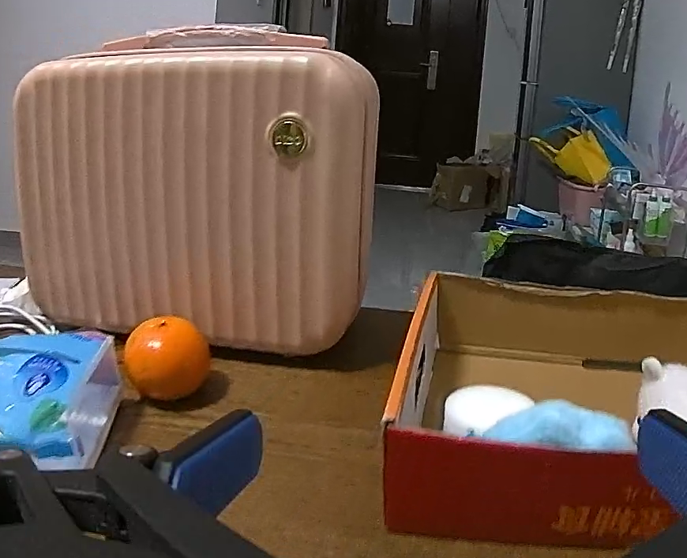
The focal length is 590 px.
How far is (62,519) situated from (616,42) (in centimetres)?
304.8

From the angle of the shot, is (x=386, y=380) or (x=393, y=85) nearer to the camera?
(x=386, y=380)

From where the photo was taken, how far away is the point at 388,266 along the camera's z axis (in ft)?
9.97

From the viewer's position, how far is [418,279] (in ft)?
9.46

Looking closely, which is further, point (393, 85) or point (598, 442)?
point (393, 85)

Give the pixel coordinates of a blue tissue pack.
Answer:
(5, 402)

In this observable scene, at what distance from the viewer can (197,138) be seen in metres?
0.41

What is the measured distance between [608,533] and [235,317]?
303 millimetres

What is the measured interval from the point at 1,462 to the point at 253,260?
13.55 inches

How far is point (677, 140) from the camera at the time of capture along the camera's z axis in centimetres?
194.0

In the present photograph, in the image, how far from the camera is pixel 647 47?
2315 millimetres

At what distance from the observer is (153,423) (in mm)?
379

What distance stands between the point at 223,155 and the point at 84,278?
0.17 m

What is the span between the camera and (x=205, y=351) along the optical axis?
0.41 metres

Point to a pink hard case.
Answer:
[195, 200]

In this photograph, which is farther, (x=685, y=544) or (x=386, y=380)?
(x=386, y=380)

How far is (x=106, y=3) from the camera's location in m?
2.48

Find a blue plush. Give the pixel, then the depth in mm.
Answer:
(558, 425), 250 mm

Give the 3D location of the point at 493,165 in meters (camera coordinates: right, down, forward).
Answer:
(1.078, -0.834, 4.165)

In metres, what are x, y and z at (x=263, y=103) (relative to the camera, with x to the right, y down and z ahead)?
(-0.057, -0.118, 0.390)
